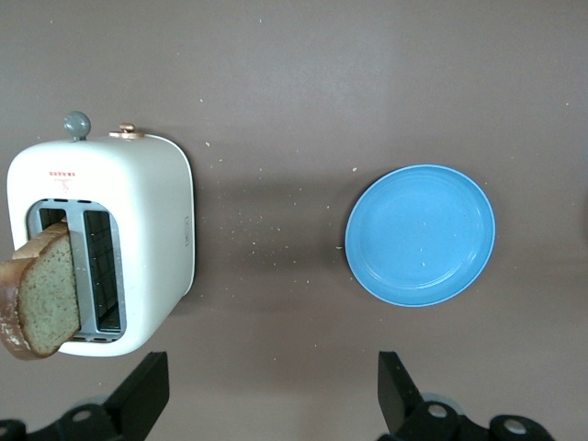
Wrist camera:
1. Would the centre of the photo get closer to the toaster if the toaster were nudged slightly rightward?
yes
2. Which half of the picture (right or left) would you mask so that the toaster disappears?
left
